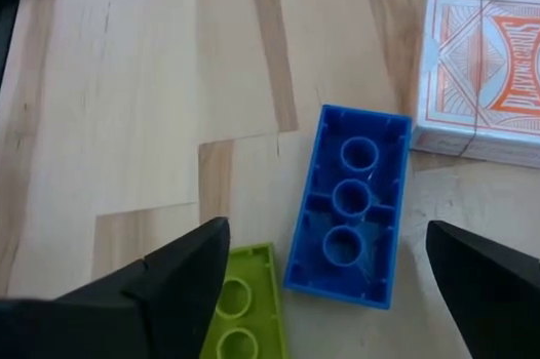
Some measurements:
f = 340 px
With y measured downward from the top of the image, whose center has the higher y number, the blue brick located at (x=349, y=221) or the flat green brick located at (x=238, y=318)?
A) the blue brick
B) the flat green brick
B

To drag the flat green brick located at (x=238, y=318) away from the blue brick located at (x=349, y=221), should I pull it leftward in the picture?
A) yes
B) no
A

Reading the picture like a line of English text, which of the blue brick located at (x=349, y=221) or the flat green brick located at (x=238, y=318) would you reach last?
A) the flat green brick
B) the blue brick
B

